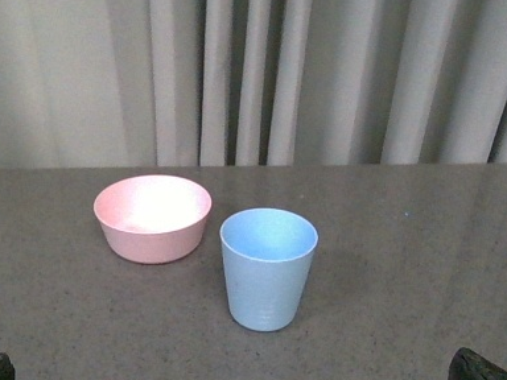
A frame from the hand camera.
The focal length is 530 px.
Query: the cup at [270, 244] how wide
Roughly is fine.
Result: The cup at [270, 244]: about 6 cm.
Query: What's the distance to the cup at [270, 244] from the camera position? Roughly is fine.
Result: 46 cm or so.
